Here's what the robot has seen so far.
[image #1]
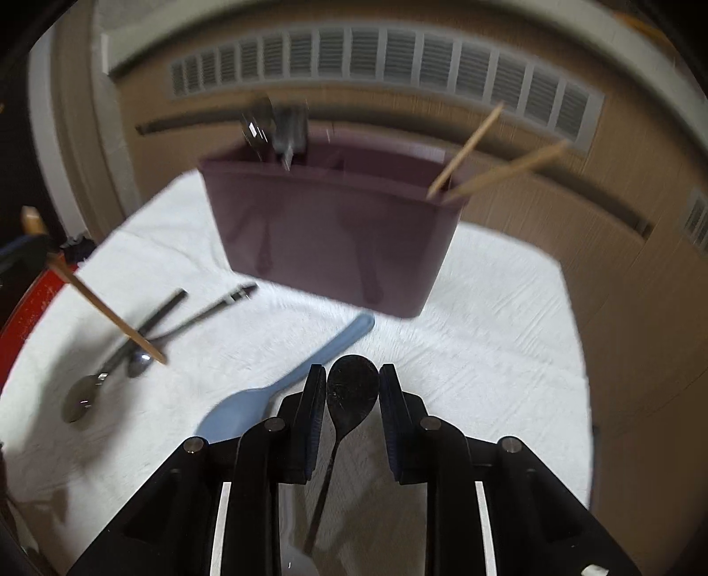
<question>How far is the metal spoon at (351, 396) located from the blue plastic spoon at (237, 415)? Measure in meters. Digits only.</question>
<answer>0.075</answer>
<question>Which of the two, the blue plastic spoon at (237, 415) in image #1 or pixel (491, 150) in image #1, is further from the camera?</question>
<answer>pixel (491, 150) in image #1</answer>
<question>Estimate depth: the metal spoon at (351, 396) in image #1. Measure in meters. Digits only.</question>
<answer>0.102</answer>
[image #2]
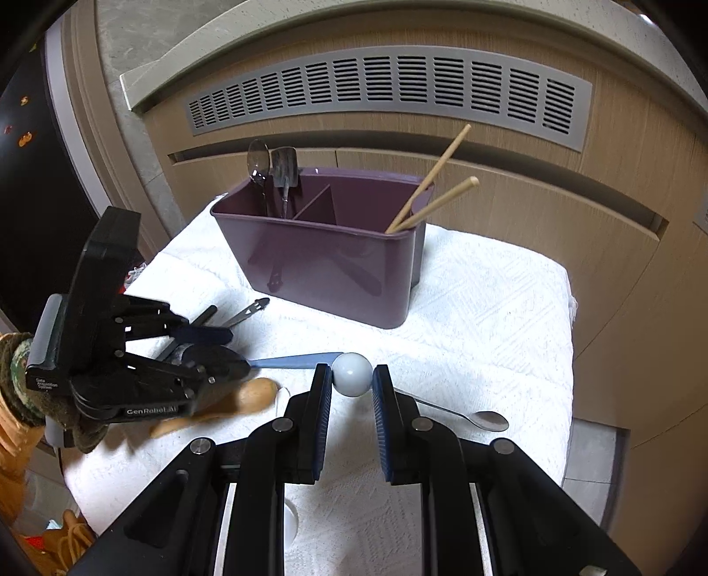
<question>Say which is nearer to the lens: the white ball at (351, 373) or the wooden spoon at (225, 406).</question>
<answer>white ball</answer>
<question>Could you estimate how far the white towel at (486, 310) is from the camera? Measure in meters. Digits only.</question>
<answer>0.233</answer>
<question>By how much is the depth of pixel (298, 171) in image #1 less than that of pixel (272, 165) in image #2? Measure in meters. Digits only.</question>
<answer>0.099</answer>
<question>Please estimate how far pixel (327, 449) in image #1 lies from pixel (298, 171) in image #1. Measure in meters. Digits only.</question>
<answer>0.156</answer>
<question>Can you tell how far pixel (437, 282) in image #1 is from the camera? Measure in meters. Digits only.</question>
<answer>0.230</answer>
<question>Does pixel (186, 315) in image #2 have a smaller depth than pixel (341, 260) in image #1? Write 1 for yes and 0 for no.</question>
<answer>0</answer>
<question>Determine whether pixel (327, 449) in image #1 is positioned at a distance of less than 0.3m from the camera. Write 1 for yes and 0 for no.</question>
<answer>1</answer>
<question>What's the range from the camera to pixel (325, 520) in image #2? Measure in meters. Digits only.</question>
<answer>0.139</answer>
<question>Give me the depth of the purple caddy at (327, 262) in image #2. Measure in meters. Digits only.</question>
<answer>0.196</answer>
